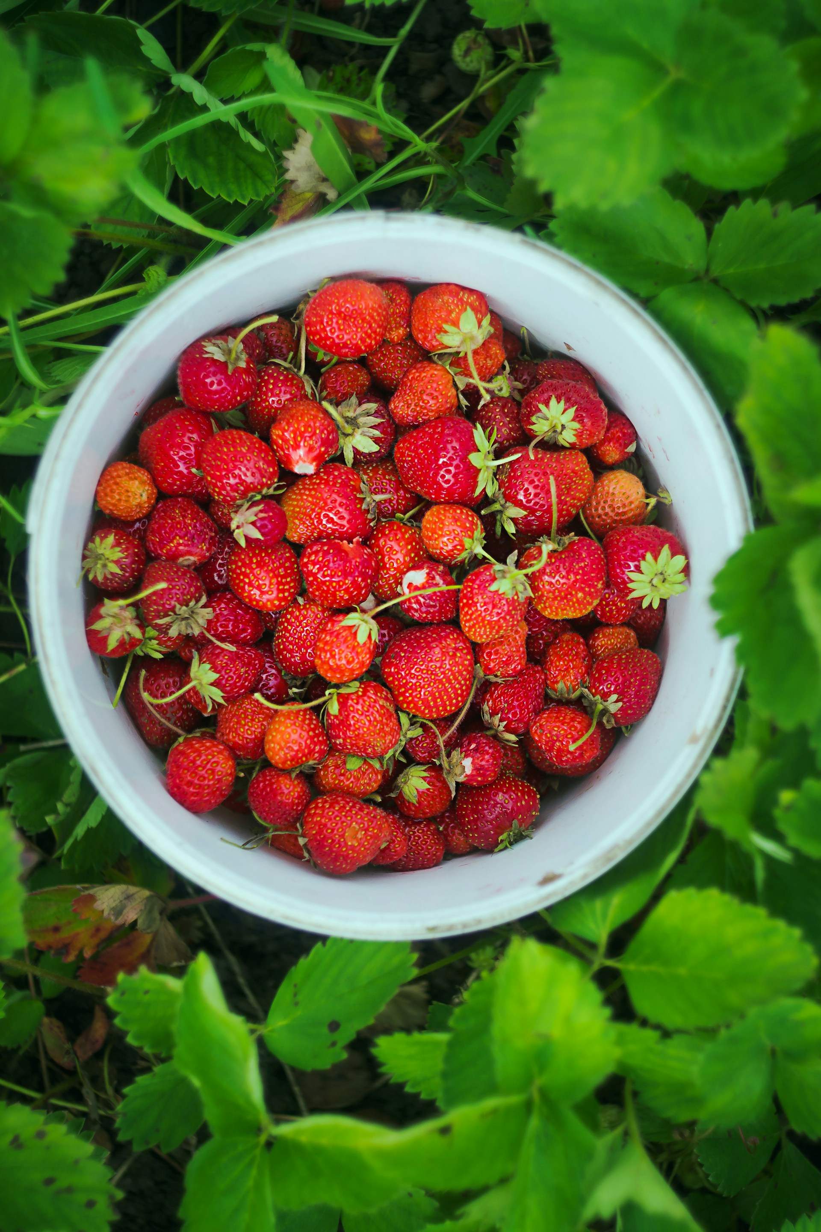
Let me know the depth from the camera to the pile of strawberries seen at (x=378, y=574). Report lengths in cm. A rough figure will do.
Approximately 45 centimeters.
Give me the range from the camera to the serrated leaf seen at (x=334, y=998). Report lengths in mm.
424 millimeters.
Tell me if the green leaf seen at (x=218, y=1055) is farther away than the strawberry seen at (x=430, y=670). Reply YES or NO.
NO.
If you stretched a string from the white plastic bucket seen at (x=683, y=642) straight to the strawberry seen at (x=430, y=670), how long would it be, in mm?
I get 96 millimeters.
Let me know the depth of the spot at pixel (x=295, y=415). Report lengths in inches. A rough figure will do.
Estimated at 17 inches.
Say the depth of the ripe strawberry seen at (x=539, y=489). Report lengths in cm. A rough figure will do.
Roughly 43 centimeters from the viewpoint.
